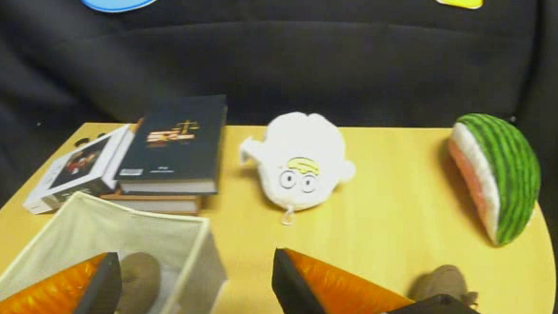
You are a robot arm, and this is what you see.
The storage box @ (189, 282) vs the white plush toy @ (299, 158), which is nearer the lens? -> The storage box.
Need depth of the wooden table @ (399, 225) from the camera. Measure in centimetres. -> ~48.7 centimetres.
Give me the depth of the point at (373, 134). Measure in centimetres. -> ~69.0 centimetres.
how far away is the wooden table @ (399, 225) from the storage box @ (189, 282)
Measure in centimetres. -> ~35.9 centimetres.
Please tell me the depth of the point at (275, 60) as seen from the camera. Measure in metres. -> ~0.733 metres.
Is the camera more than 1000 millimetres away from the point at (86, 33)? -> No.
